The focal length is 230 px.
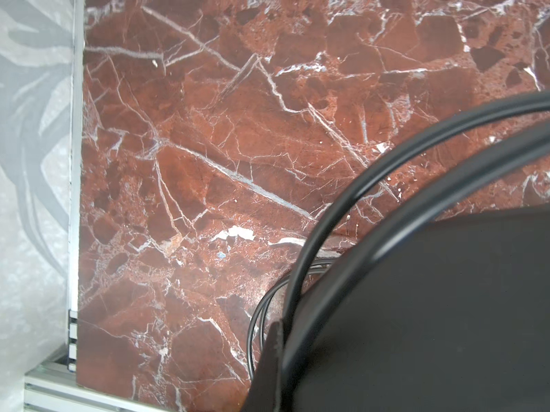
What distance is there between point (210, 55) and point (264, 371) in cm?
30.3

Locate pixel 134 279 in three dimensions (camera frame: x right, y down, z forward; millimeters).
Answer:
(-183, 91, 317)

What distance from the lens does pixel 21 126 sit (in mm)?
324

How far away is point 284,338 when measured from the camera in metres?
0.078

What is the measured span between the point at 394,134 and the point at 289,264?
0.180 meters

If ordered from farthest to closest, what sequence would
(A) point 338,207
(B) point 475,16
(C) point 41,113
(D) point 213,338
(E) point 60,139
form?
(E) point 60,139
(C) point 41,113
(D) point 213,338
(B) point 475,16
(A) point 338,207

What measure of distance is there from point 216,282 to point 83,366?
0.235m

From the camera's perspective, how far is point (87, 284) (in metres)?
0.332

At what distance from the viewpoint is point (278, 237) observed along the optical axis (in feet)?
0.901

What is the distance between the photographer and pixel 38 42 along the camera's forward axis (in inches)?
12.91

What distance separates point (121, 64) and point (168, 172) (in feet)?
0.450

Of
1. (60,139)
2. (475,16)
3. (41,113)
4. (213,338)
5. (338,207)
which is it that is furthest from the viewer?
(60,139)

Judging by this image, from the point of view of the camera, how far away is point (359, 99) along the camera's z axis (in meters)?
0.246

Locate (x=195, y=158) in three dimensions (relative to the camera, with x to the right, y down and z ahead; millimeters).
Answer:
(-95, -54, 288)

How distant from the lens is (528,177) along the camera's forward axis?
21.8cm

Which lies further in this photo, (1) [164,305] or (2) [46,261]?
(2) [46,261]

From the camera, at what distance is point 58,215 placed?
0.376 meters

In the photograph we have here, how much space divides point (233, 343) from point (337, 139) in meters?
0.264

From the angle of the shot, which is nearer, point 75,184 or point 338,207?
point 338,207

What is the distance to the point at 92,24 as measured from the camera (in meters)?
0.302

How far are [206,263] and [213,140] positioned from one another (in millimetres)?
141

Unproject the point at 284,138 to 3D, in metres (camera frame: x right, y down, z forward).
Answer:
(0.012, -0.073, 0.265)

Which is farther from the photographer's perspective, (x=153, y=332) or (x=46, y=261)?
(x=46, y=261)
